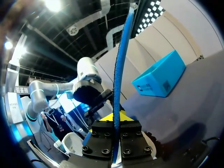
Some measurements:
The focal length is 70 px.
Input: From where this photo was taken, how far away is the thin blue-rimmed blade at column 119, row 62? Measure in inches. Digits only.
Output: 2.7
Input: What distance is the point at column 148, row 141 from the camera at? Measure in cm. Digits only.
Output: 9.3
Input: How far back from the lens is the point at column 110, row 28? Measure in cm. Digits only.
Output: 382.5
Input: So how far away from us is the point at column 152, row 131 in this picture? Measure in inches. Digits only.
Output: 7.2
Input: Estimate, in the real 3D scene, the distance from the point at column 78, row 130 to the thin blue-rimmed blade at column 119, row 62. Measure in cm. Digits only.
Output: 282.4
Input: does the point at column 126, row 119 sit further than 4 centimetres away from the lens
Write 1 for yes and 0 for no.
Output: 1
